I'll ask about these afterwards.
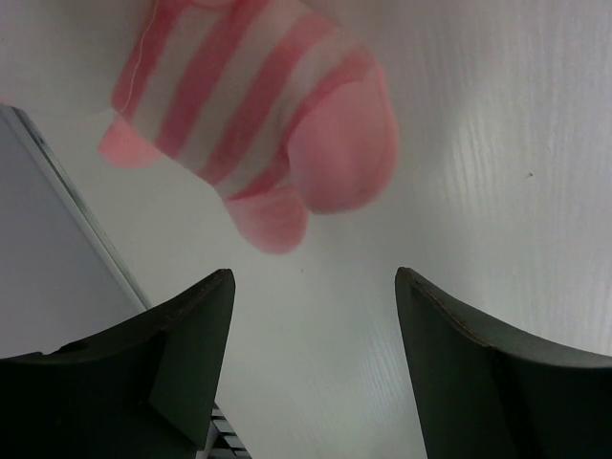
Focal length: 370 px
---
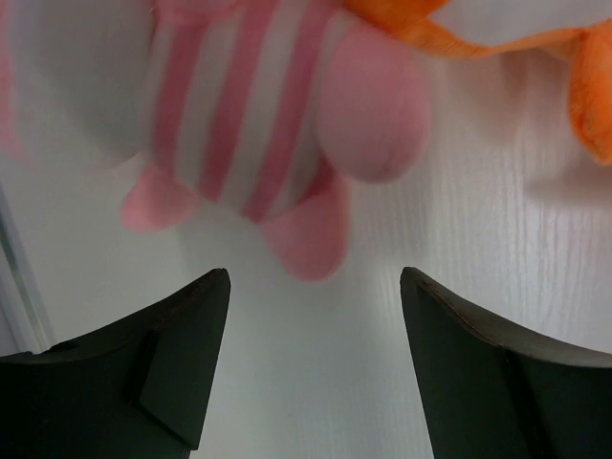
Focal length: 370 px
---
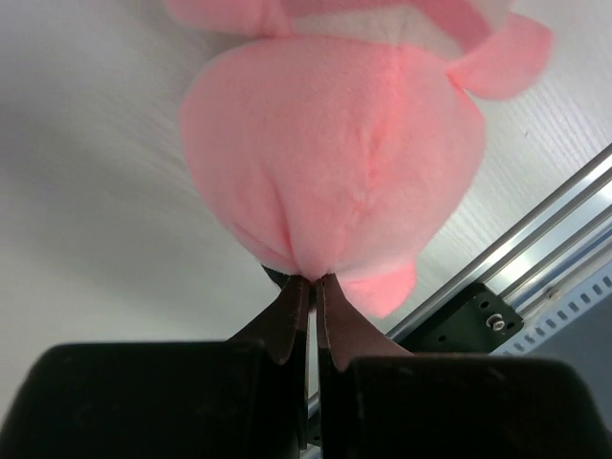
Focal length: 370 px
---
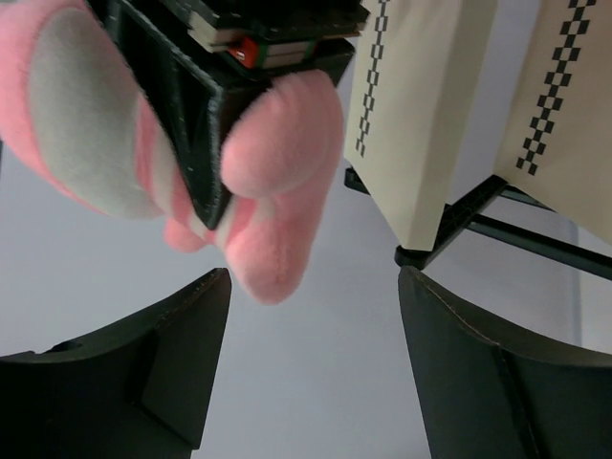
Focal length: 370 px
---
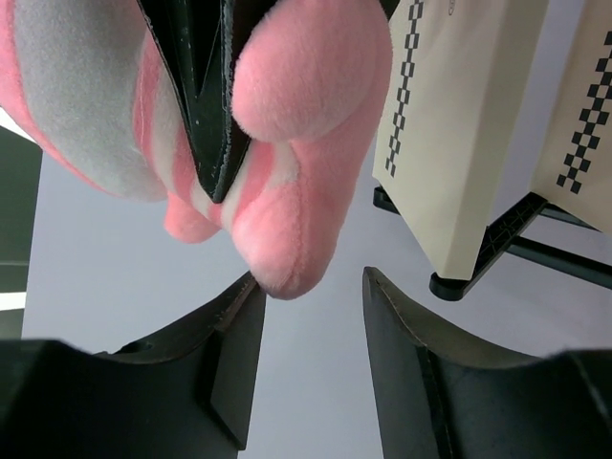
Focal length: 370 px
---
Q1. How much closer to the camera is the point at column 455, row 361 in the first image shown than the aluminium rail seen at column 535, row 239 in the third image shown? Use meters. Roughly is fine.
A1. 0.17 m

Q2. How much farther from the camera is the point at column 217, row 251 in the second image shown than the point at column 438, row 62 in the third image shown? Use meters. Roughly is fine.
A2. 0.03 m

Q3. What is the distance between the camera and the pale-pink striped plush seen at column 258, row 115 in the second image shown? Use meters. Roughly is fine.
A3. 0.12 m

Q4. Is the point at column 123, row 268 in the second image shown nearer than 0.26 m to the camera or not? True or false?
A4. true

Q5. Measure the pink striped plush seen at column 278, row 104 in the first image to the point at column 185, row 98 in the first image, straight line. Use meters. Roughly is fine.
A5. 0.03 m

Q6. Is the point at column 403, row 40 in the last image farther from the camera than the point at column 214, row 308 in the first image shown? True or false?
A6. true

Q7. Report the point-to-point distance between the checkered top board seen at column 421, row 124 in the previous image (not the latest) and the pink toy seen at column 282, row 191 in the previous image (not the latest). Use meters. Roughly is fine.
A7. 0.15 m

